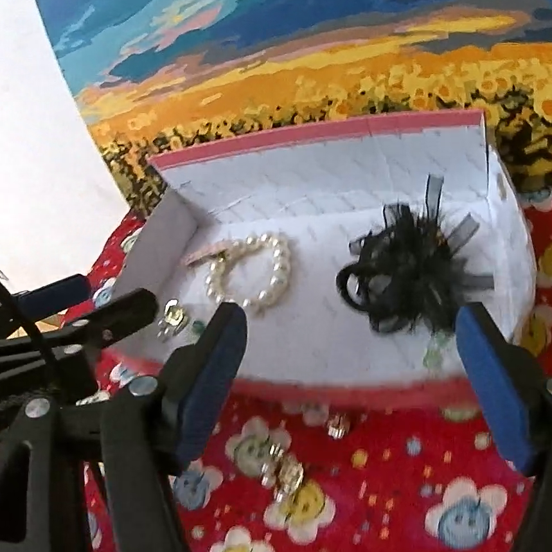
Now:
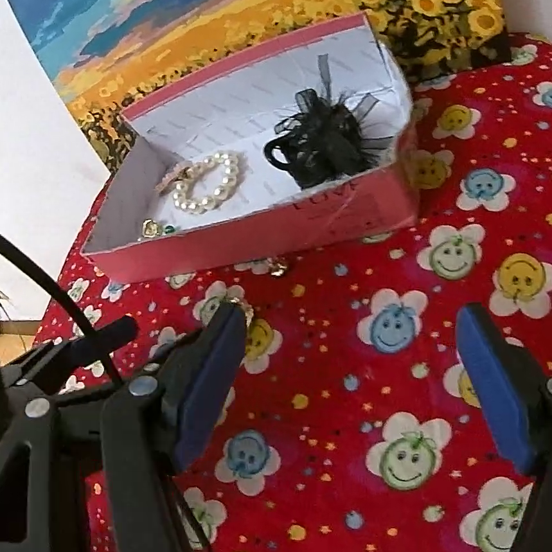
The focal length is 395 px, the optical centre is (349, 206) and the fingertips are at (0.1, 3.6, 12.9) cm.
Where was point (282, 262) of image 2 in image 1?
[342, 417]
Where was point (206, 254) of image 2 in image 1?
[246, 386]
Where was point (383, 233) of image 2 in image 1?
[469, 410]
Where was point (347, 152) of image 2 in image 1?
[437, 299]
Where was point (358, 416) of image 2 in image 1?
out of view
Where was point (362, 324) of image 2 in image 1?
[431, 514]
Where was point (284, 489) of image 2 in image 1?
out of view
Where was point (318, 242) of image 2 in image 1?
[390, 408]
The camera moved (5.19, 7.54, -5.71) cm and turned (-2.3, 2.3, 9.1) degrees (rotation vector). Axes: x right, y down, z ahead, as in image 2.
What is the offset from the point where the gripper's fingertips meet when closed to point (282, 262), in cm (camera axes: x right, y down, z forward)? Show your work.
Same point in image 1: (342, 417)
Lens distortion: too large to triangulate
Estimated depth ≈ 26.5 cm
Right of the camera = (x - centre x) × depth / focal length = (282 - 349) × 26.5 / 395 = -4.5 cm
Down from the camera = (y - centre y) × depth / focal length = (262 - 206) × 26.5 / 395 = 3.8 cm
Offset = (right, down, depth) - fingertips = (-4.5, 3.8, 26.5) - (0.1, 3.6, 12.9) = (-4.6, 0.2, 13.6) cm
Would closing now pinch that exact spot? no
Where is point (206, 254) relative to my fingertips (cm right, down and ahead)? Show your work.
Same point in image 1: (246, 386)
Lens distortion: too large to triangulate
Estimated depth ≈ 27.1 cm
Right of the camera ≈ -10.4 cm
Down from the camera ≈ 3.5 cm
Offset = (right, down, depth) - fingertips = (-10.4, 3.5, 27.1) - (0.1, 3.6, 12.9) = (-10.5, -0.1, 14.2) cm
Would closing now pinch that exact spot? no
